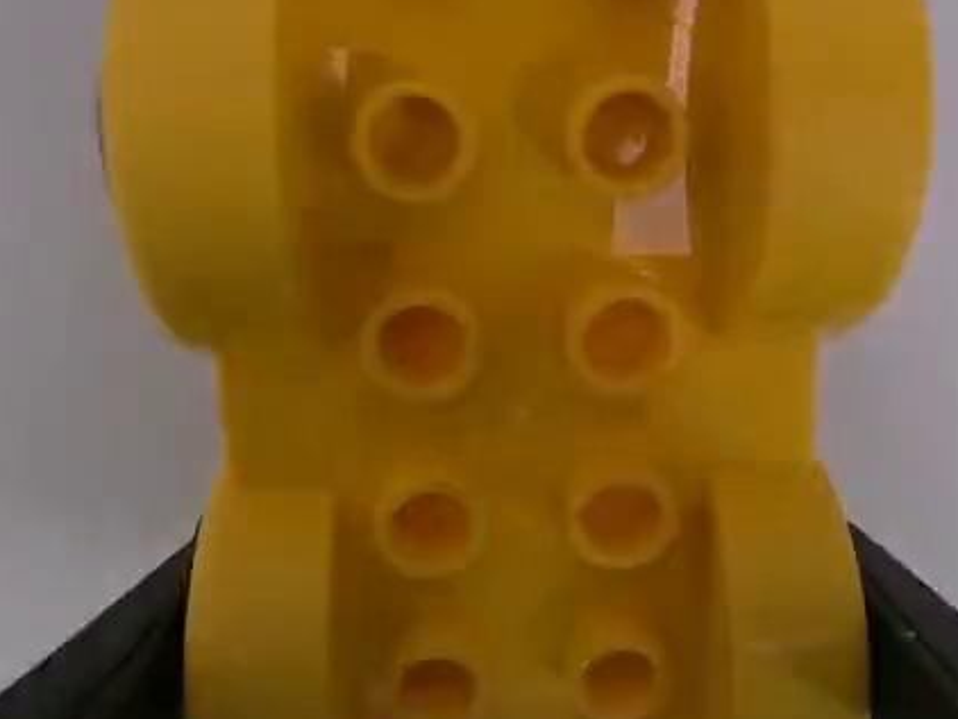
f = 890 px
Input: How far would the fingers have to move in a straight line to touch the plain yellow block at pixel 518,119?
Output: 5 centimeters
